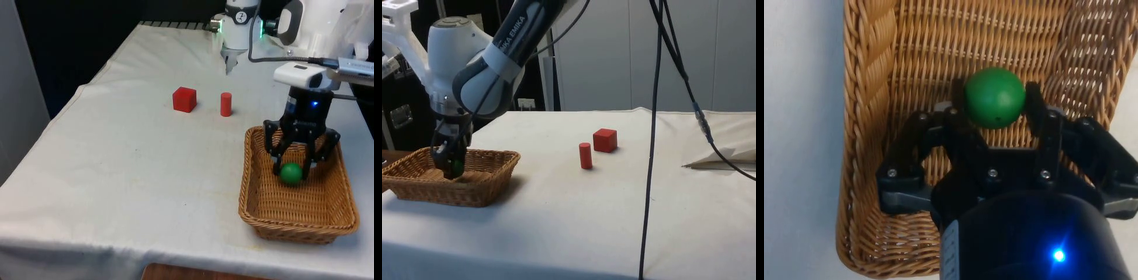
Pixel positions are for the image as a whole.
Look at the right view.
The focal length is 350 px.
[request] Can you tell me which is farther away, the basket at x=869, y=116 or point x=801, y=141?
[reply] Point x=801, y=141 is the farther one.
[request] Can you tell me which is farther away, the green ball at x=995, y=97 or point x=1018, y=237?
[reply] The green ball at x=995, y=97 is the farther one.
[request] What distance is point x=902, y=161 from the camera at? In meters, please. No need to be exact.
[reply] Maybe 0.16m.
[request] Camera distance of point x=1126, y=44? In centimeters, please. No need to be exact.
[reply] It's roughly 23cm from the lens.
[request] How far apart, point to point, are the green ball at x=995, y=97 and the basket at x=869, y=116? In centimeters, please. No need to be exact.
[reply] They're about 8cm apart.
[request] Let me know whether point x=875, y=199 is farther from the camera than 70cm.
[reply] no
